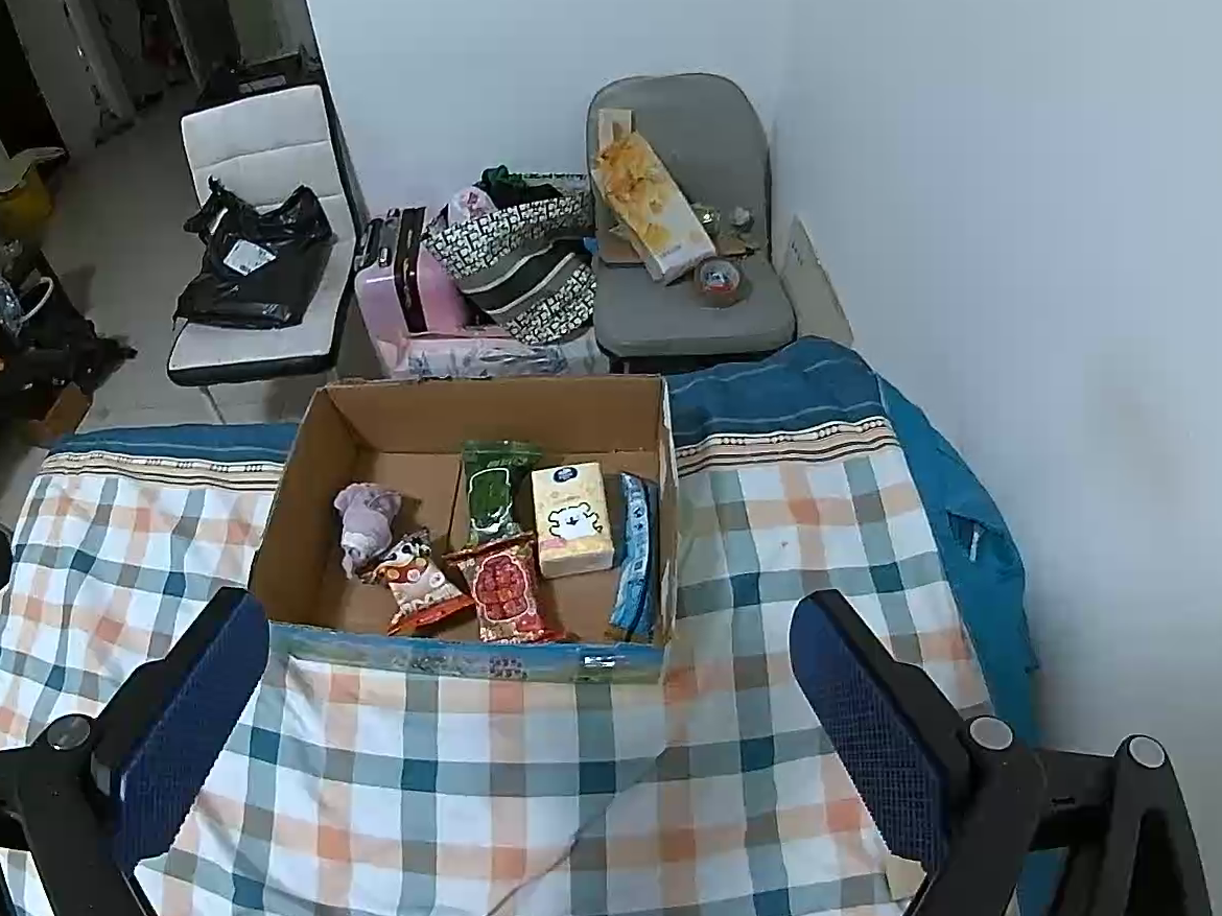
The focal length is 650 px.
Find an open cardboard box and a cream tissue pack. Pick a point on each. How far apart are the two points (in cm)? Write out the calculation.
Open cardboard box: pixel (312, 475), depth ≈ 57.9 cm
Cream tissue pack: pixel (572, 522), depth ≈ 54.1 cm
Gap across the image ≈ 24.1 cm
Depth gap = 57.9 − 54.1 = 3.8 cm
Total distance = √(gap across the image² + depth gap²) = √(24.1² + 3.8²) = 24.4 cm
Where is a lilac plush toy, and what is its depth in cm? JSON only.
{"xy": [363, 522], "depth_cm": 56.5}
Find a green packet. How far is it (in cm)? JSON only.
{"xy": [494, 483], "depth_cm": 58.7}
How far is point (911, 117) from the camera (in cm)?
64.2
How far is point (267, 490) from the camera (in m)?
0.645
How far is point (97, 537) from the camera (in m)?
0.620
